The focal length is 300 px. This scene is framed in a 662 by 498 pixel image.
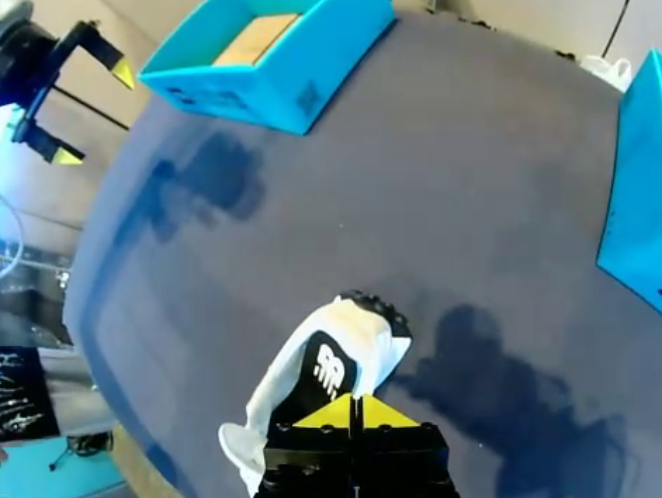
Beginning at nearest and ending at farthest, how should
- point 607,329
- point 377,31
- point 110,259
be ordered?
1. point 607,329
2. point 377,31
3. point 110,259

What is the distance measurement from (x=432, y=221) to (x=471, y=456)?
27.0cm

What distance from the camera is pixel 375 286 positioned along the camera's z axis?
31.9 centimetres

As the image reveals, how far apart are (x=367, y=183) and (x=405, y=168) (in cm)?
4.9

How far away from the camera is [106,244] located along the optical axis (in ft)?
1.79

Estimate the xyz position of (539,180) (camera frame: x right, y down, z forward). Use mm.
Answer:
(241, -90, 281)

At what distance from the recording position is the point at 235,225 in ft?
1.32

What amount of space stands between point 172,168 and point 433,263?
0.49 metres

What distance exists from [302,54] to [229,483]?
594 mm

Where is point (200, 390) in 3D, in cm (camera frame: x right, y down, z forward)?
(-19.7, 19.9, 36.9)

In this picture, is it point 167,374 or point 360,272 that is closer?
point 360,272

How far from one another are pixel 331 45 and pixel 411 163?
202 millimetres

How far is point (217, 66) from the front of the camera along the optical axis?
0.30 metres

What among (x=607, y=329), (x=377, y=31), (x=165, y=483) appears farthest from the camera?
(x=165, y=483)

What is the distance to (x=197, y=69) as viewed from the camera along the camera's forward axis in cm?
31.9

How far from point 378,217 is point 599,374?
1.066ft

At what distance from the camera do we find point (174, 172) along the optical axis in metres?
0.49

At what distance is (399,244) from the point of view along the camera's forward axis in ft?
1.05

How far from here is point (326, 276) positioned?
34.0 cm

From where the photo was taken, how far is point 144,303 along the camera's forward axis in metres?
0.45

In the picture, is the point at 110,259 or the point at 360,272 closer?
the point at 360,272

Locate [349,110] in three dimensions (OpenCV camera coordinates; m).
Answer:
(0.022, -0.196, 0.386)

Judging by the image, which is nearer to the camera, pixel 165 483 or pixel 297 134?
pixel 297 134
